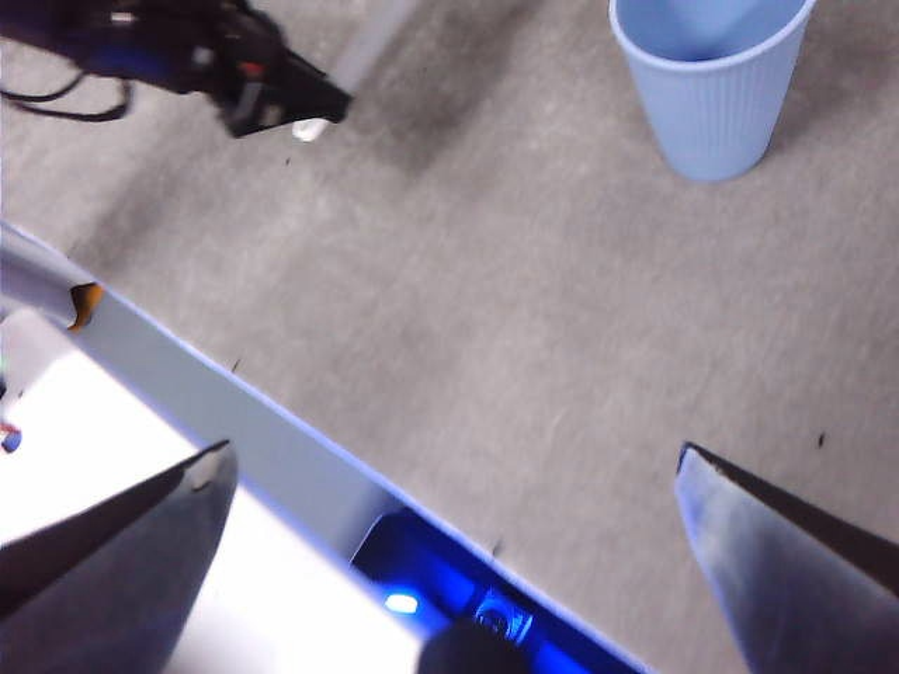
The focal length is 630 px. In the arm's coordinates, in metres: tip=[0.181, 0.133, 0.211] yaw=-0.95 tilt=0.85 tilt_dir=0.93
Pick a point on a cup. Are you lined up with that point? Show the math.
Cup: at (700, 108)
Spot straight below the gripper: (591, 552)
Offset right in the image ≈ 0.072 m
Offset up in the image ≈ 0.175 m
Image right, in the arm's axes = (cos(yaw), sin(yaw)) = (cos(-0.95), sin(-0.95)) = (0.582, -0.813)
Image up, in the arm's axes = (-sin(yaw), cos(yaw)) = (0.813, 0.582)
Move = offset right × image right + offset up × image up = 0.072 × (0.582, -0.813) + 0.175 × (0.813, 0.582) = (0.184, 0.043) m
New position = tip + move = (0.181, 0.133) + (0.184, 0.043) = (0.365, 0.176) m
Distance to move = √(0.184² + 0.043²) = 0.189 m
Lined up (within 0.02 m)? 0.189 ≥ 0.02, so no
